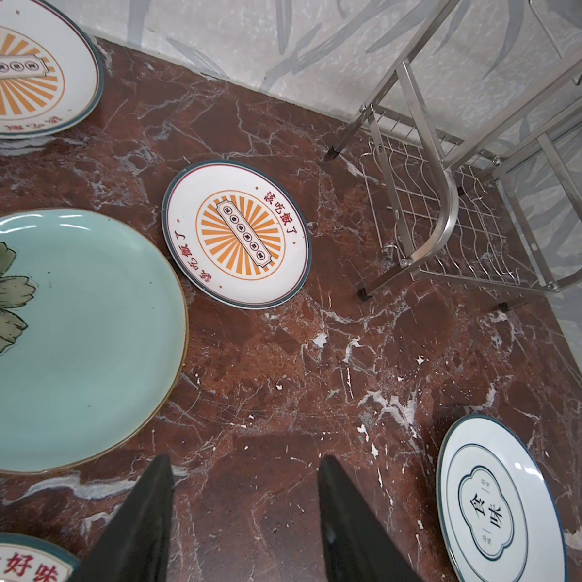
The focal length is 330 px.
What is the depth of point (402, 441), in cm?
37.7
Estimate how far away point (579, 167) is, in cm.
65.8
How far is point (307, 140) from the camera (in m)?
0.513
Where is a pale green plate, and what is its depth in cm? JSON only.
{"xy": [38, 343], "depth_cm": 25.7}
